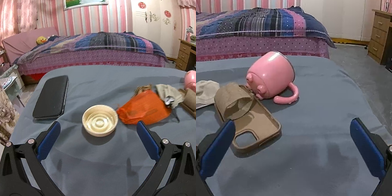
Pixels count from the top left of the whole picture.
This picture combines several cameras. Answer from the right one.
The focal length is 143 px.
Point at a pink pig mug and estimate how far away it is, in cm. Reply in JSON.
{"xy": [271, 76], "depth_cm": 23.9}
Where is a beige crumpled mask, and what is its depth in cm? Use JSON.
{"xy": [202, 94], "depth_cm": 23.0}
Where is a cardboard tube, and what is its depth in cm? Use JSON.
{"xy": [233, 101], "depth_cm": 19.3}
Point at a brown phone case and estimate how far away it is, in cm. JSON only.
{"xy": [254, 127], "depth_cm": 19.9}
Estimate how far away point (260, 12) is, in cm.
157.6
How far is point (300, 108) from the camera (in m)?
0.241
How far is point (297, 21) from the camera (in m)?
0.992
